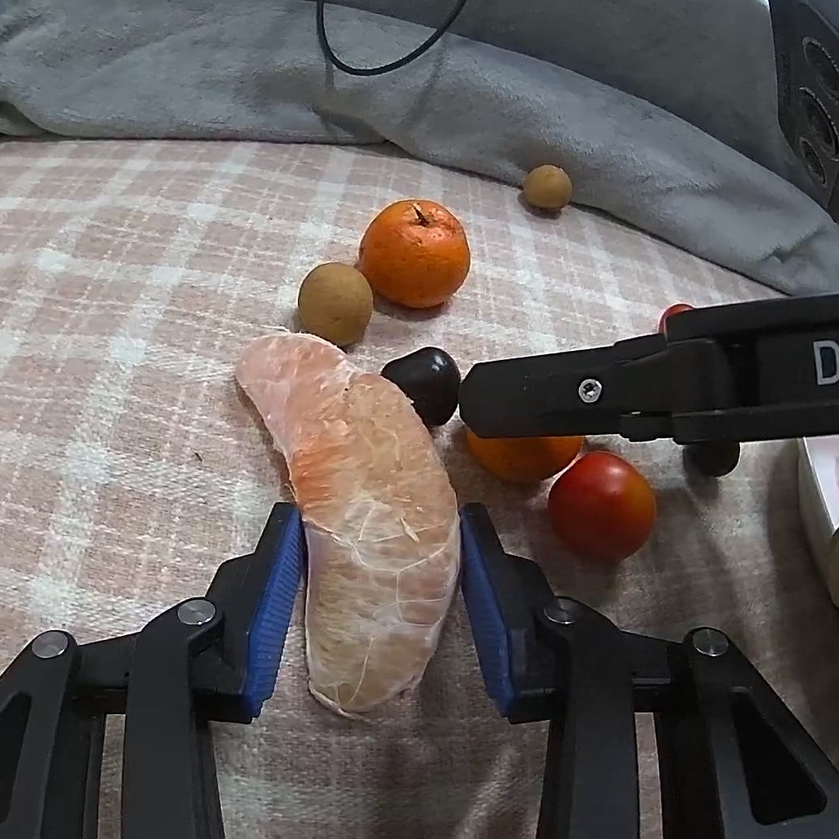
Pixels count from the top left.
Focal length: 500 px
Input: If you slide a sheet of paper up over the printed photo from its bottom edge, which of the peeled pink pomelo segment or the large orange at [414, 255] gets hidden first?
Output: the peeled pink pomelo segment
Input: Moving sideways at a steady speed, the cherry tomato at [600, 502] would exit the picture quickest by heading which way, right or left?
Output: right
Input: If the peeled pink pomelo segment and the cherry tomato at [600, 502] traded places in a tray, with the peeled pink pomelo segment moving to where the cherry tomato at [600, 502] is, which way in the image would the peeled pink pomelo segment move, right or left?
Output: right
